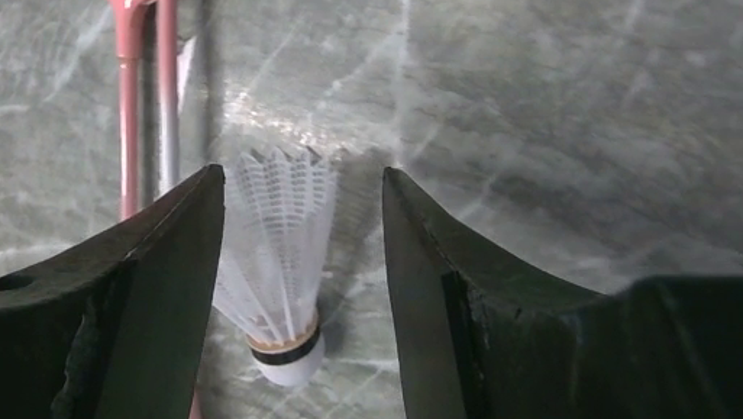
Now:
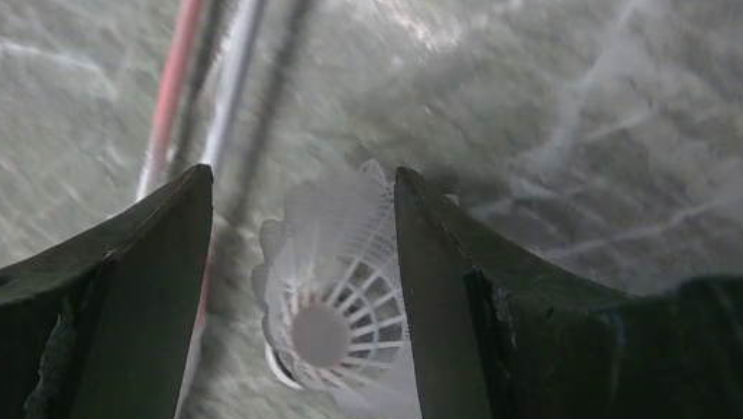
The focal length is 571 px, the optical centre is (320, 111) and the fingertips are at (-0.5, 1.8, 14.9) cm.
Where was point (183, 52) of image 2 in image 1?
[131, 201]
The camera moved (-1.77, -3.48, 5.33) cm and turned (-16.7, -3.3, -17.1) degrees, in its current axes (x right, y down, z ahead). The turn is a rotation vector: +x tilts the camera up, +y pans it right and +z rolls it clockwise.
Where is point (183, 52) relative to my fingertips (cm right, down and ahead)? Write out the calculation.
Same point in image 1: (131, 201)
Lens distortion: small
Corrected for the turn = (131, 201) rotated by (16.7, 3.3, 17.1) degrees = (172, -19)
Disparity in y = -19 - 52 = -71 px
Pixels from centre = -19 - 111 = -130 px
Depth = (focal length * move down - pixels from centre * move ahead) / disparity = (571 * (-3.48) - (-130) * 5.33) / (-71) = (-1987.08 - (-692.9)) / (-71) = -1294.18 / (-71) = 18.2 cm
Right of the camera = (x - centre x) * depth / focal length = (183 - 320) * 18.2 / 571 = -4.4 cm
Down from the camera = (y - centre y) * depth / focal length = (52 - 111) * 18.2 / 571 = -1.9 cm
From the fingertips = (right, down, depth) - fingertips = (-4.4, -1.9, 18.2) - (-0.5, 1.8, 14.9) = (-3.9, -3.7, 3.3) cm
Is that point where the fingertips would close? no
